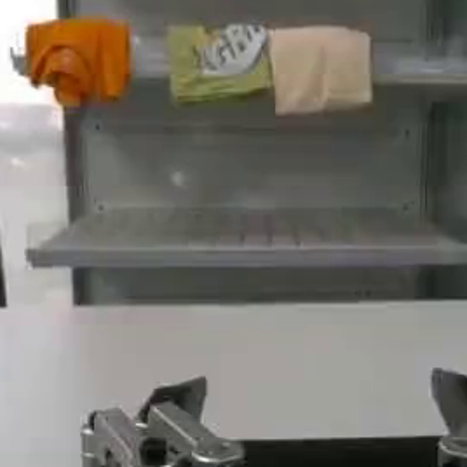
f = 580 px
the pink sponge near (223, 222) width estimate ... Not visible.
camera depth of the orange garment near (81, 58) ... 41 in.
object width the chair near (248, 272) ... No chair visible.
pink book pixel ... Not in the image.
